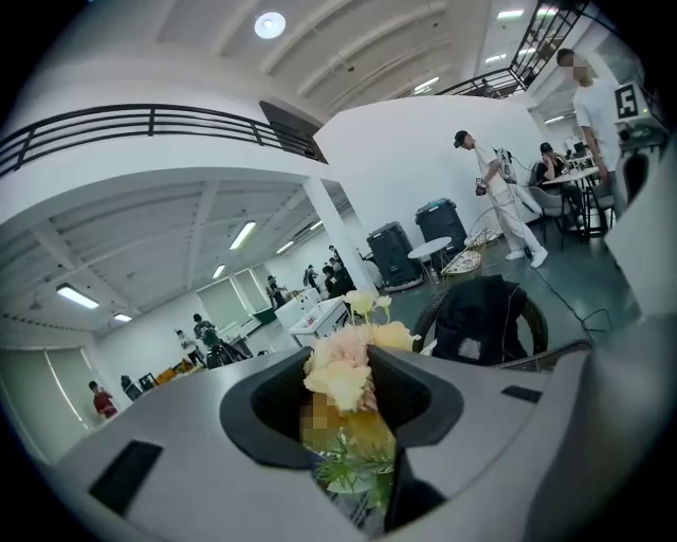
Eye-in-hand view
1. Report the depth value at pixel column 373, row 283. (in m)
3.043 metres
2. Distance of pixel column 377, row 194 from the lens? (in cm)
290.3 centimetres
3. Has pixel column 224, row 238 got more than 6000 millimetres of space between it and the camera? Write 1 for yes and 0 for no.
0
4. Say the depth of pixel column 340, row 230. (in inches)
101.4 inches
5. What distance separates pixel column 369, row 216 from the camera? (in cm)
312.3 centimetres
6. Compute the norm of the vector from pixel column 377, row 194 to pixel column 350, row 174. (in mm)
717 millimetres
